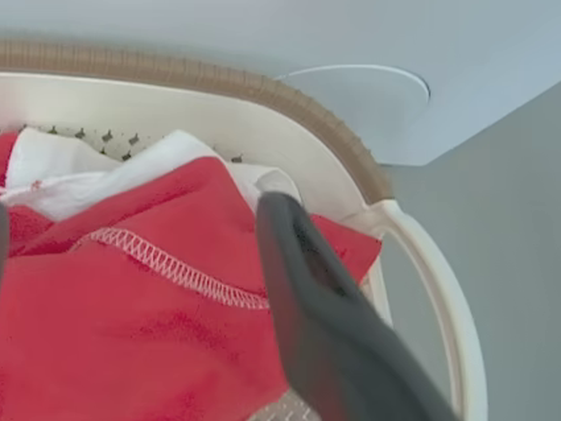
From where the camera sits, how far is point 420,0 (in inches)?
10.43

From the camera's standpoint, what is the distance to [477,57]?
0.32 m

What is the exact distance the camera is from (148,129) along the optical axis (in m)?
0.26

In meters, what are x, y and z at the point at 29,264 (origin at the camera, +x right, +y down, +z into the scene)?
(-0.077, 0.018, 0.195)

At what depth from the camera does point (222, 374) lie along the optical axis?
22.5cm

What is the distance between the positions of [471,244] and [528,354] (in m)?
0.07

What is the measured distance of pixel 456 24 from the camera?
0.939 ft

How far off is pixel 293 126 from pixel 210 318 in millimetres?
83

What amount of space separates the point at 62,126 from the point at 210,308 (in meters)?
0.10

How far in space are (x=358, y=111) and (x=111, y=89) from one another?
158 millimetres

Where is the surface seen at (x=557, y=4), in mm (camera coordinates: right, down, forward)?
(116, -87, 283)

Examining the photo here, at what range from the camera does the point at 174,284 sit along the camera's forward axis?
8.36 inches

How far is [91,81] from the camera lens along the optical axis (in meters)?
0.24

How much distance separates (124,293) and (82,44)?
113mm

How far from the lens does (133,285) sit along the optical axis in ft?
0.68

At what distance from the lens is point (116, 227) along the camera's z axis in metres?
0.20

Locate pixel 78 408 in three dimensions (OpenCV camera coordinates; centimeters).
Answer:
(-6.4, 6.3, 20.7)
